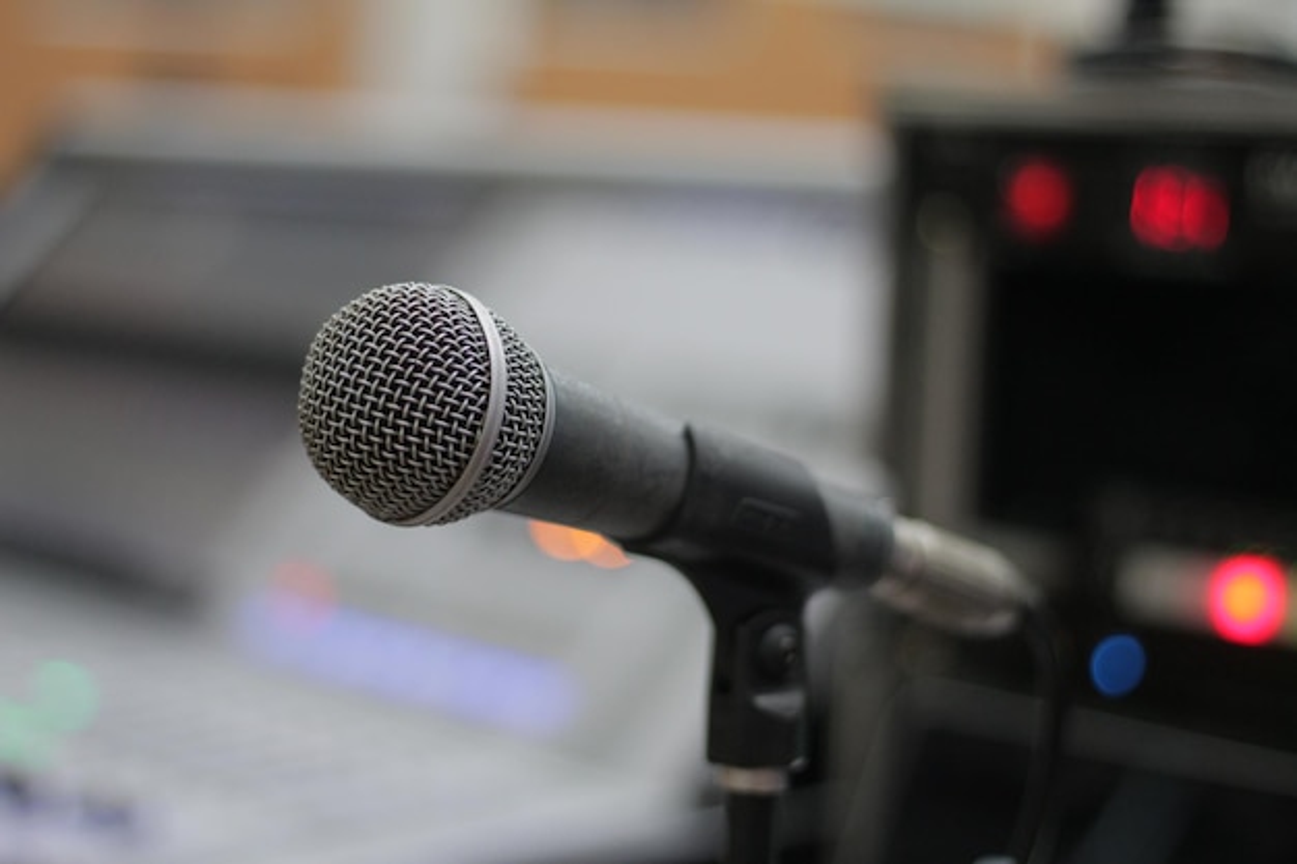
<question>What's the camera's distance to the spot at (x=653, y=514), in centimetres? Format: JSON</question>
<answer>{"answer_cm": 60.5}</answer>
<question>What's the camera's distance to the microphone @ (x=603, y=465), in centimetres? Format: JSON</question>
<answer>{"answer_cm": 58.4}</answer>
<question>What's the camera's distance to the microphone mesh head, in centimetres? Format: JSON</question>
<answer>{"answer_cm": 55.4}</answer>
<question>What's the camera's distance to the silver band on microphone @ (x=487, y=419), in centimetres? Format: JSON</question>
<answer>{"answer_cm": 55.3}</answer>
